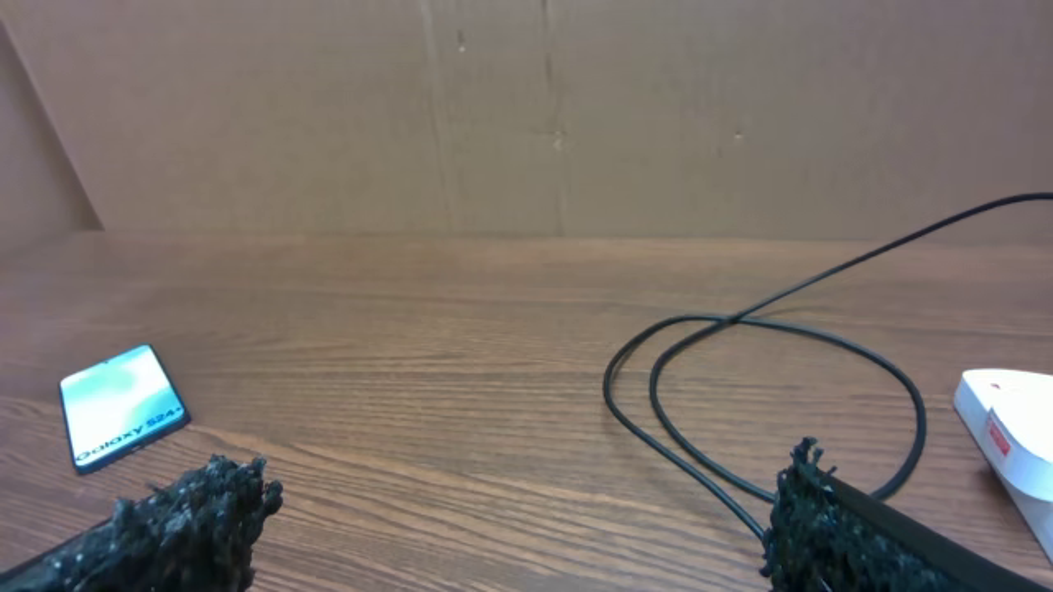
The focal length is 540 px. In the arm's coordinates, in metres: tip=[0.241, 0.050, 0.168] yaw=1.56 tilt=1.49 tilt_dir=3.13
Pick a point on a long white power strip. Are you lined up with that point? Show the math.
Long white power strip: pixel (996, 416)
Spot straight below the gripper: below the picture
Gap right in the picture ≈ 0.230 m
Gap up in the picture ≈ 0.139 m
Picture right, in the arm's axes = (cos(yaw), sin(yaw)) = (cos(1.56), sin(1.56)) = (0.011, 1.000)
Picture up, in the arm's axes = (-sin(yaw), cos(yaw)) = (-1.000, 0.011)
Move = gap right × picture right + gap up × picture up = 0.230 × (0.011, 1.000) + 0.139 × (-1.000, 0.011) = (-0.136, 0.232) m
Target = tip + move = (0.241, 0.050) + (-0.136, 0.232) = (0.105, 0.282) m
Distance to move = √((-0.136)² + 0.232²) = 0.269 m
Lined up (within 0.02 m)? 0.269 ≥ 0.02, so no
